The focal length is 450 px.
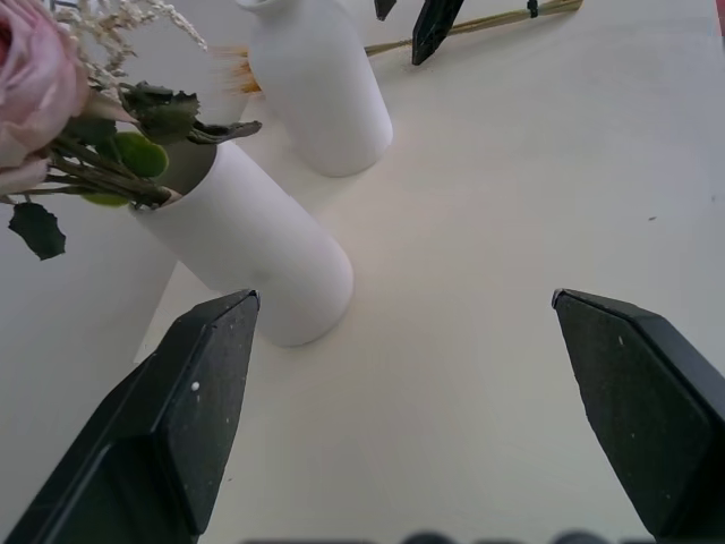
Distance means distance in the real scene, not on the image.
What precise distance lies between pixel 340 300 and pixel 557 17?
0.299 metres

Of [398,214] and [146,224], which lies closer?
[146,224]

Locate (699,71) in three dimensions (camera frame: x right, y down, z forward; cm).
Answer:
(22.6, -13.6, 29.8)

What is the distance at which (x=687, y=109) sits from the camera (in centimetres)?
28.9

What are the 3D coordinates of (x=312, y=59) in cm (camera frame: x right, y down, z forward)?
(-3.3, -13.6, 28.3)

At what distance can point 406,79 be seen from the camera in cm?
39.4

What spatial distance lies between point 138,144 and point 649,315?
0.167 metres

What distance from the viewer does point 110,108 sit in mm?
141

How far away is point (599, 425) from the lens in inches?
3.37

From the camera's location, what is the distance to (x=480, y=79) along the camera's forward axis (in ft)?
1.192

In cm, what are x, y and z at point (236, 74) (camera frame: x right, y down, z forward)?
(-13.5, -21.0, 46.8)

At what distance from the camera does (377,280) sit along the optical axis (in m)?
0.310

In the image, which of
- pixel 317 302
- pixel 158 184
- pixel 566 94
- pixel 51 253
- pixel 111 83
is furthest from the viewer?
pixel 566 94

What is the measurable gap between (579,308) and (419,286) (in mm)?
207

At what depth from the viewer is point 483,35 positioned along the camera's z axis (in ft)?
1.266

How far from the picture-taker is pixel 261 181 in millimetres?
226

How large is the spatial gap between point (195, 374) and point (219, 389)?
1.1 cm

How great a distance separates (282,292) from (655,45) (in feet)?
1.044

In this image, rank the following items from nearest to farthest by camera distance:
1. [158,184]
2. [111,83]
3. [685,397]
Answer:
[685,397], [111,83], [158,184]

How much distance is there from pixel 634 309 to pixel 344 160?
294mm

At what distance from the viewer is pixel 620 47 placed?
0.331 m

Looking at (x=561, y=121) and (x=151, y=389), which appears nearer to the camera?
(x=151, y=389)

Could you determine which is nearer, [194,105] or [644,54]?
[194,105]
